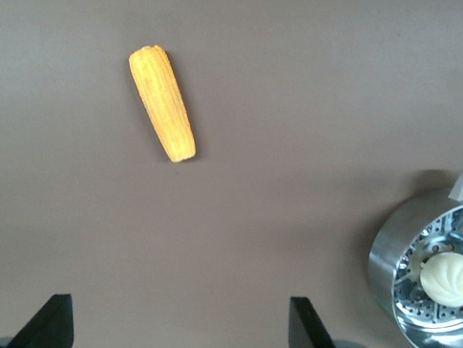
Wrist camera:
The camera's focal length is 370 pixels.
(1) how far is the corn near column 162, row 102 off the gripper centerline, left or right in m?
Solution: 0.045 left
(2) How far forward is the corn near column 162, row 102, measured from the fingertips along where the gripper points in m? Number only.
Solution: 0.325
